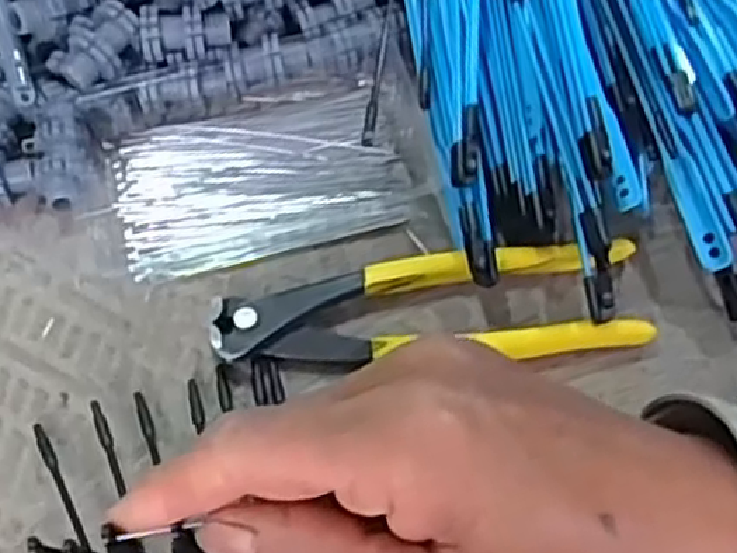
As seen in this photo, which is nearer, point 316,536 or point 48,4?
point 316,536

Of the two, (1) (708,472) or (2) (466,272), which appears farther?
(2) (466,272)

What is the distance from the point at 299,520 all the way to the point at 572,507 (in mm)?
57

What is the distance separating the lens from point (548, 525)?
192 mm

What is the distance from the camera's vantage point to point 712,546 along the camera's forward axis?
20.2 cm

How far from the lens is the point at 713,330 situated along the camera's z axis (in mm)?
383

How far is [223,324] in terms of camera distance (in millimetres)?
380

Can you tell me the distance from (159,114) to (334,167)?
0.273 feet

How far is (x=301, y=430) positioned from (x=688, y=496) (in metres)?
0.082

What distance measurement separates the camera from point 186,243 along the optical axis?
16.40 inches

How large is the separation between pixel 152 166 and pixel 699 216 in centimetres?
23.0

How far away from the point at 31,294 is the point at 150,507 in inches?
8.53

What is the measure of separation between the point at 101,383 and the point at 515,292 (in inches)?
6.64

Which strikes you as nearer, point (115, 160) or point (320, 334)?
point (320, 334)

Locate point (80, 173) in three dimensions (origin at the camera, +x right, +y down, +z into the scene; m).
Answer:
(-0.125, -0.045, 0.424)

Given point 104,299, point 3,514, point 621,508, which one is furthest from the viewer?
point 104,299

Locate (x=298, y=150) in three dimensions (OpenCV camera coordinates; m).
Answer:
(-0.031, -0.056, 0.434)

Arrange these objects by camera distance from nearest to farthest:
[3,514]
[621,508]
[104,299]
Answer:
[621,508]
[3,514]
[104,299]

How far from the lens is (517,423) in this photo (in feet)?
0.651

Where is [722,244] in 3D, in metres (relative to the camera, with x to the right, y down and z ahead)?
(0.134, -0.012, 0.373)

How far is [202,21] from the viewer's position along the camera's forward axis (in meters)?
0.423

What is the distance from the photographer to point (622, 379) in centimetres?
37.4

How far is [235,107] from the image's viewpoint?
17.72 inches
